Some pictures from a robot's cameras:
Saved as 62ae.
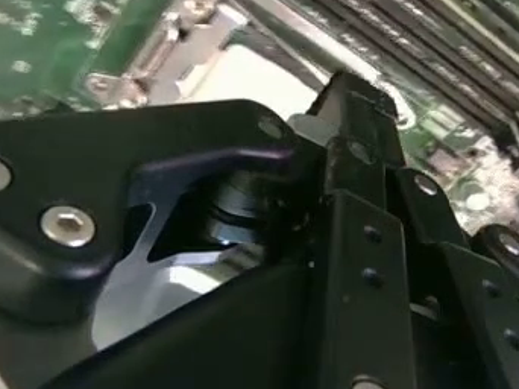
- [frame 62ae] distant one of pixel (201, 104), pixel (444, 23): pixel (444, 23)
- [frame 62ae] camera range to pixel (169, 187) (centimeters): 9.6
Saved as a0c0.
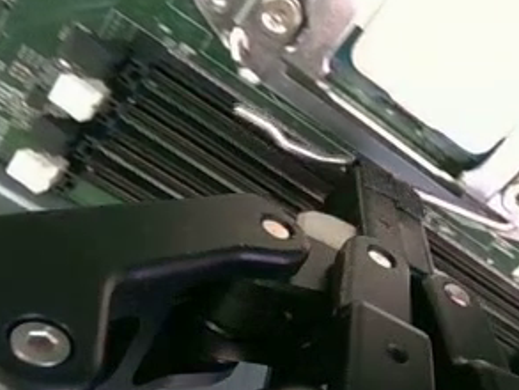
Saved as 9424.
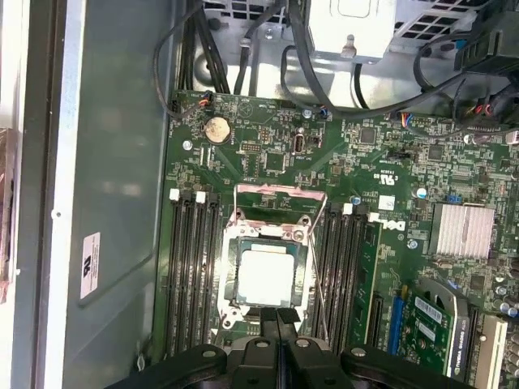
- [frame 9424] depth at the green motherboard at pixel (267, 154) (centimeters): 26.8
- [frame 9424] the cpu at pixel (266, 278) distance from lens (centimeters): 26.6
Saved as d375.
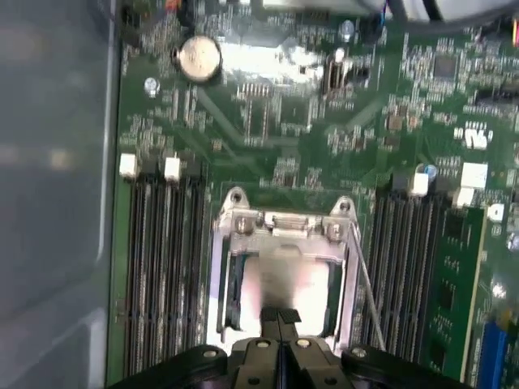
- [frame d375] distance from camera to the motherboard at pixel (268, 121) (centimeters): 16.5
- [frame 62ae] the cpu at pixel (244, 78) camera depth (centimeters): 20.4
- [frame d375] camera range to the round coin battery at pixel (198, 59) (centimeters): 15.6
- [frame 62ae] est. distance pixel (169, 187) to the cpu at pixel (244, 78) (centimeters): 11.5
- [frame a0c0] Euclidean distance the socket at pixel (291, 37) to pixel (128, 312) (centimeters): 7.9
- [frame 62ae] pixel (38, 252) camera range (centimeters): 7.0
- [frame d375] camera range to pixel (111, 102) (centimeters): 15.9
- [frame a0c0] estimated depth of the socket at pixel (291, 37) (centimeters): 15.0
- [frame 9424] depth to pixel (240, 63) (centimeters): 27.6
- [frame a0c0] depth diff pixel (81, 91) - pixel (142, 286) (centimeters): 5.5
